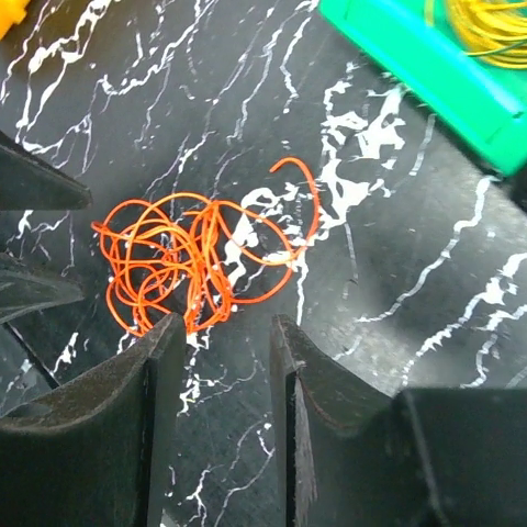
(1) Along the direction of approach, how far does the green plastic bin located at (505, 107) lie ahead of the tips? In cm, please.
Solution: 8.4 cm
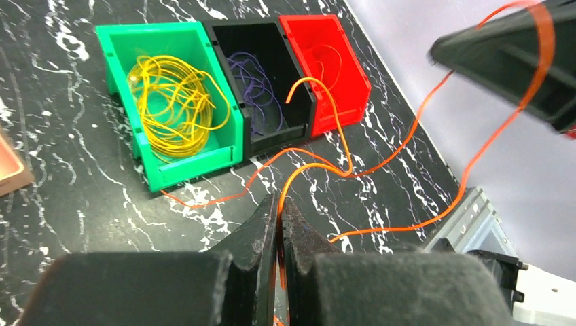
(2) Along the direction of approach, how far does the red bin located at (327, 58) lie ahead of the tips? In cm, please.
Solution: 40.3 cm
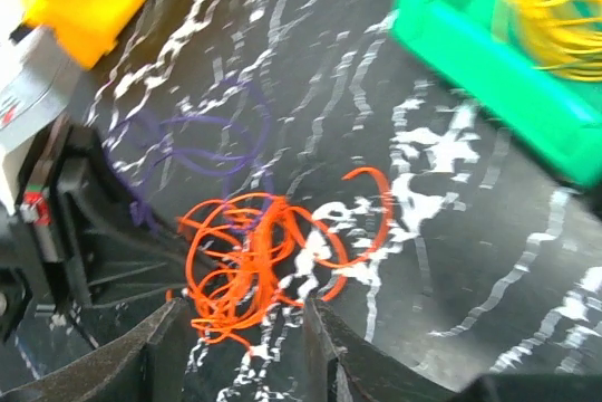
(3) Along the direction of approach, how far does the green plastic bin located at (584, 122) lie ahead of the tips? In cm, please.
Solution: 7.5 cm
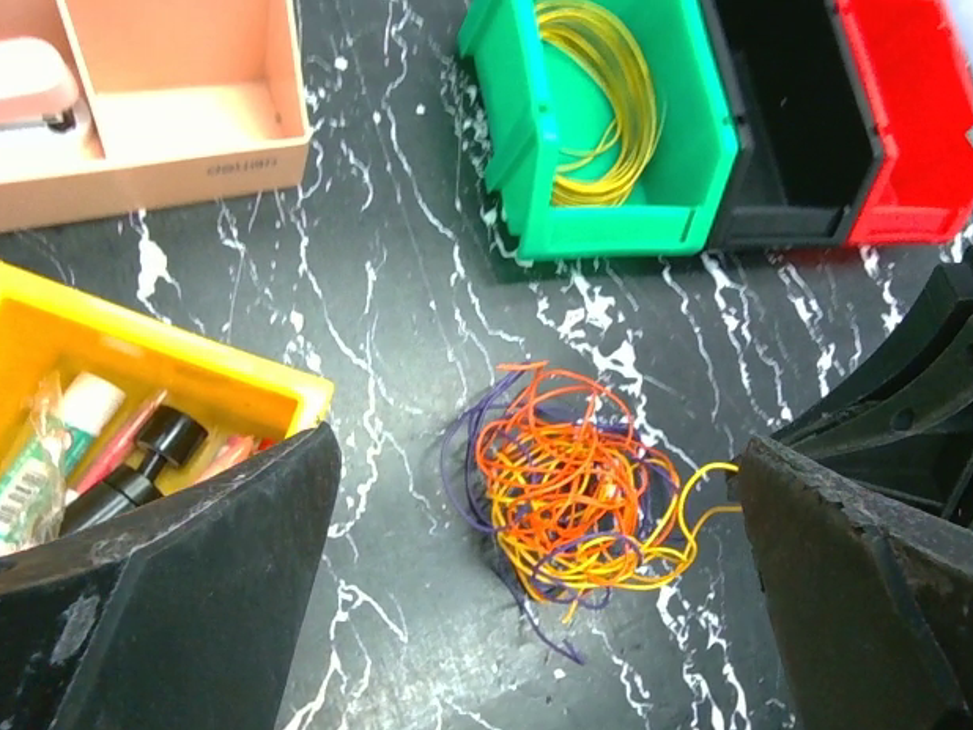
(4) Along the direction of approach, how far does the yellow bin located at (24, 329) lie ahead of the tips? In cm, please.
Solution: 8.1 cm
